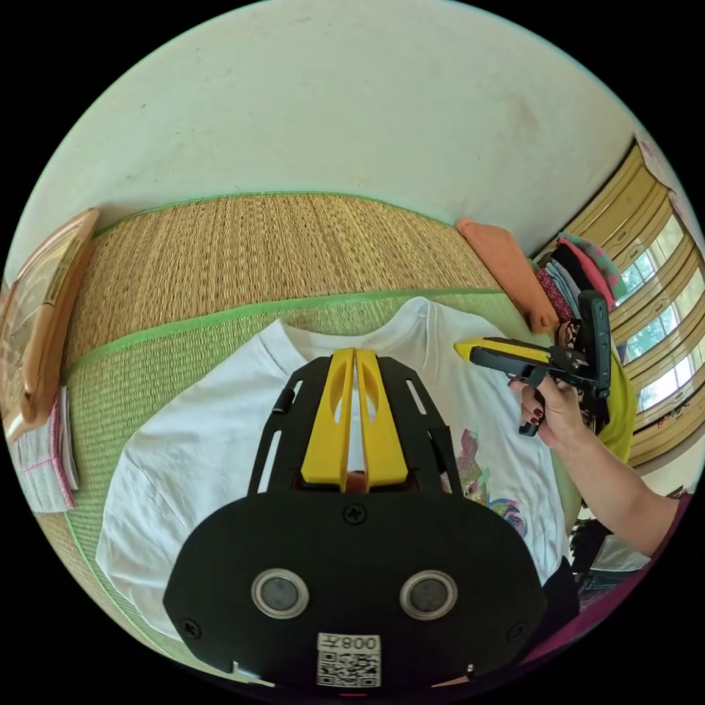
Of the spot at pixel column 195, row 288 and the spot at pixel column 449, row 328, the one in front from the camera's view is the spot at pixel column 195, row 288.
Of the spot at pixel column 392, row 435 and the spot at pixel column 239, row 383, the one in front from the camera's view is the spot at pixel column 392, row 435.
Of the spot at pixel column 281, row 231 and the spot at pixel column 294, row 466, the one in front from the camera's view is the spot at pixel column 294, row 466.
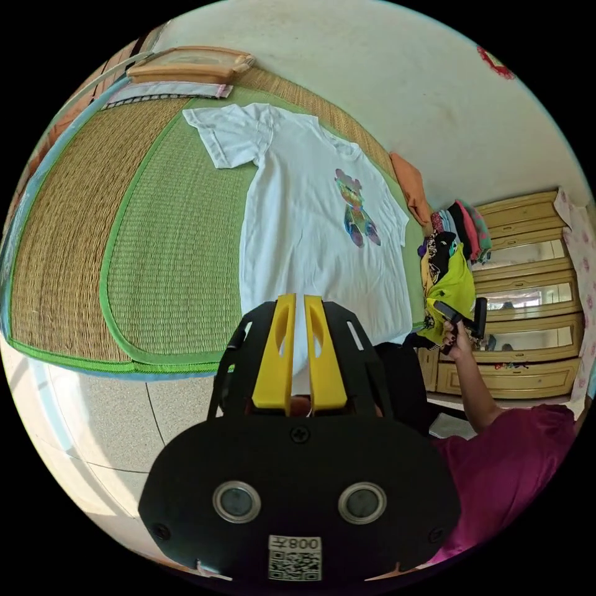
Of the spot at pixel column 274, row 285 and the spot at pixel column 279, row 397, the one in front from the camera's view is the spot at pixel column 279, row 397.
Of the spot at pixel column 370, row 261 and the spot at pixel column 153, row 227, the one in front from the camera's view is the spot at pixel column 153, row 227.
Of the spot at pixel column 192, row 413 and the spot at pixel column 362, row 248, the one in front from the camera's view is the spot at pixel column 362, row 248.
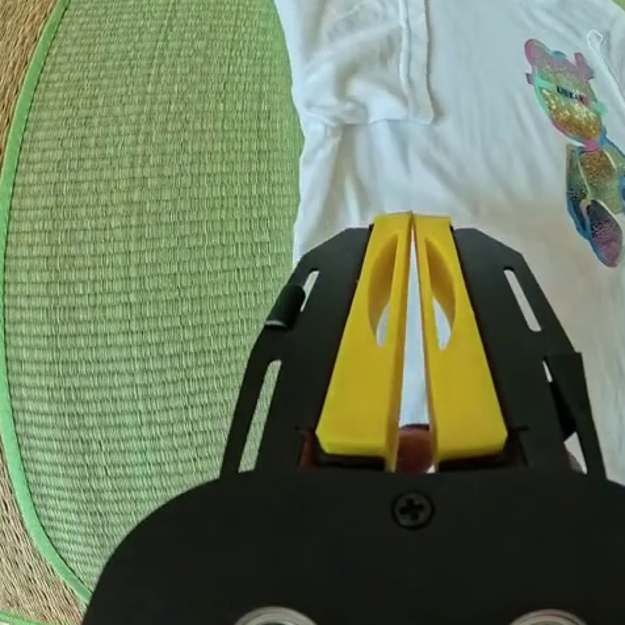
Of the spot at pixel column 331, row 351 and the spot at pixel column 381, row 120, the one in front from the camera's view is the spot at pixel column 331, row 351.
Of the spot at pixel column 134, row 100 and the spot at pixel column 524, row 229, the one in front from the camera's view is the spot at pixel column 134, row 100.
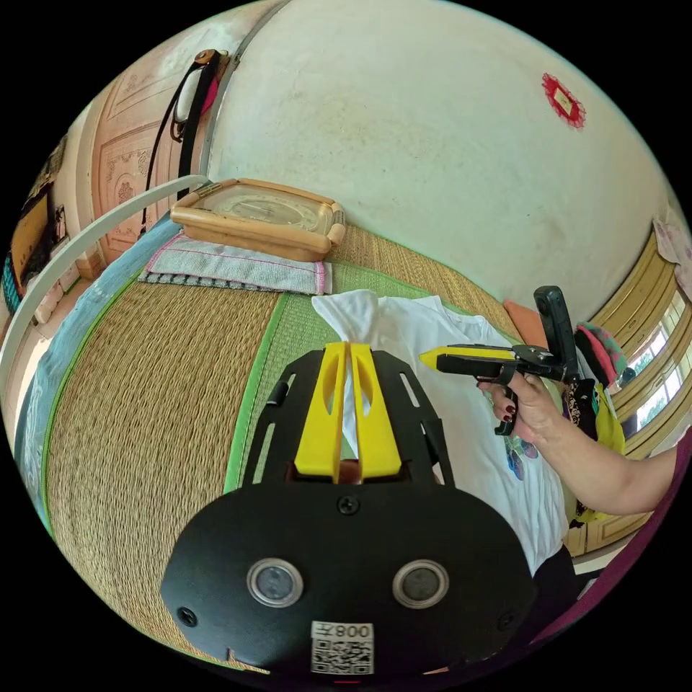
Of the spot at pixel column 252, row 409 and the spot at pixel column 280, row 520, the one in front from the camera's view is the spot at pixel column 280, row 520.
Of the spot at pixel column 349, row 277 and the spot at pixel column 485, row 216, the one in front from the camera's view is the spot at pixel column 349, row 277.
